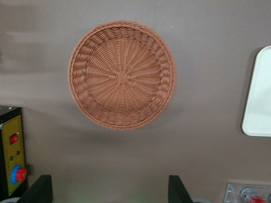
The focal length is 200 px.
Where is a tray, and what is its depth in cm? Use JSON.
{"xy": [266, 91], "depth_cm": 58.5}
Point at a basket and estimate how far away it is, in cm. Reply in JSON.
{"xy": [121, 75], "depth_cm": 58.1}
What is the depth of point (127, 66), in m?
0.573
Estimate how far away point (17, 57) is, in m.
0.592
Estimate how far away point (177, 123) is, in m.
0.626
